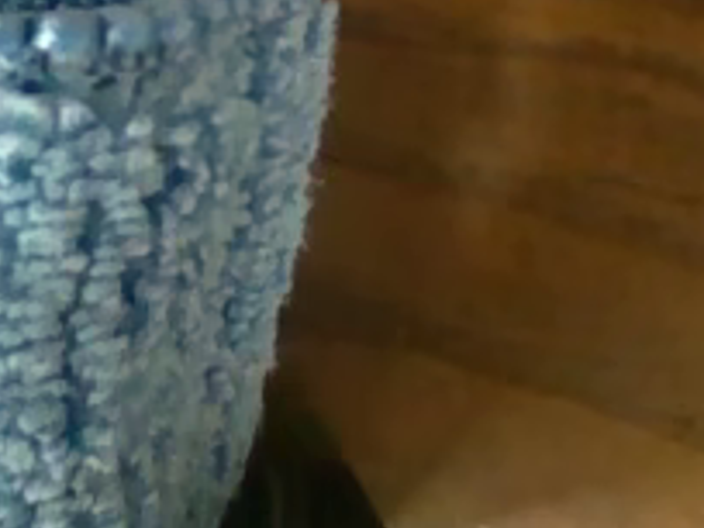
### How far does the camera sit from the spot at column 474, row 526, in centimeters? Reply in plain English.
The spot at column 474, row 526 has a depth from the camera of 9.8 centimeters.

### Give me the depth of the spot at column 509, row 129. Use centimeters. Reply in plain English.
Relative to the camera, the spot at column 509, row 129 sits at a depth of 7.8 centimeters.

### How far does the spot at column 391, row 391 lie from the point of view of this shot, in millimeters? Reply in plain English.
The distance from the camera to the spot at column 391, row 391 is 92 millimeters.

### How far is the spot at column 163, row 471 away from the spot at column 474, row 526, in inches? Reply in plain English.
A string stretched from the spot at column 163, row 471 to the spot at column 474, row 526 would measure 1.2 inches.

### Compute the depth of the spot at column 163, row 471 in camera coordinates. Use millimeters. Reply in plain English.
The distance from the camera to the spot at column 163, row 471 is 77 millimeters.

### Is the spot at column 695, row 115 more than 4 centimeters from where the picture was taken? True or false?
true

